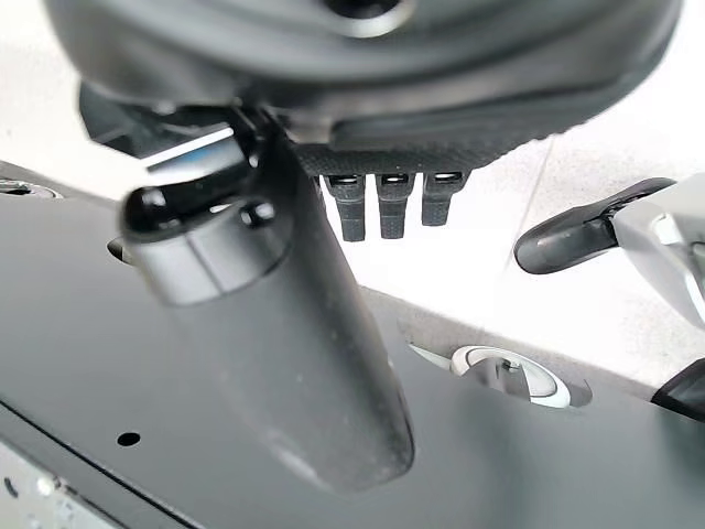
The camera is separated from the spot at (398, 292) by 0.53 m.
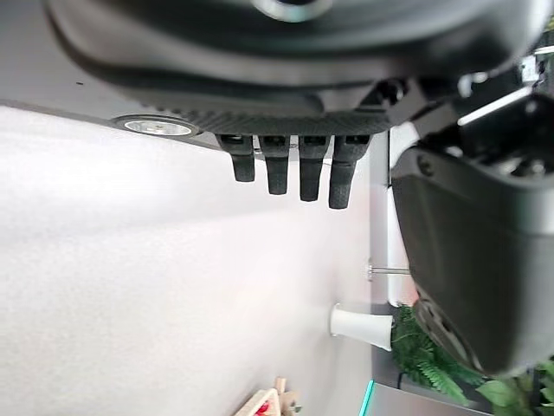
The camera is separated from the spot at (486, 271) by 0.07 m.
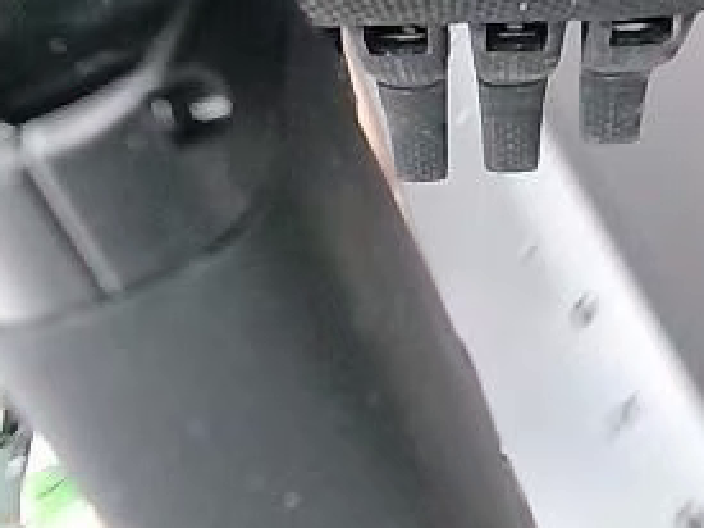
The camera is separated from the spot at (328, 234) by 0.06 m.
